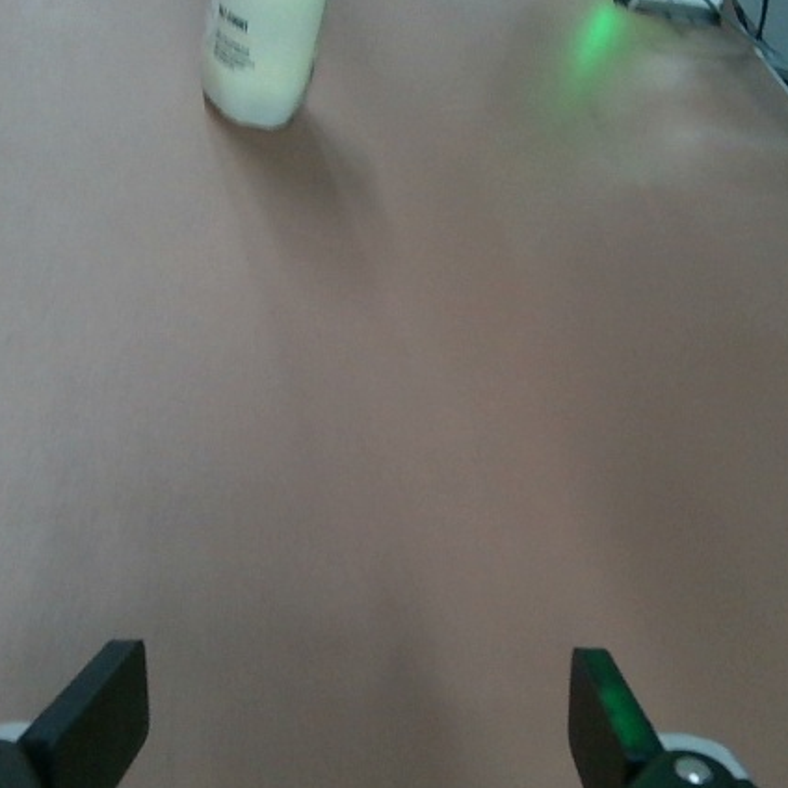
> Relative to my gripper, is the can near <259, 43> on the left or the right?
Left
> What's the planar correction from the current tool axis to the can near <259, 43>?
Left 0.079 m / up 0.265 m
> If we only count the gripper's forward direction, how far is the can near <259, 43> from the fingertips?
0.301 m
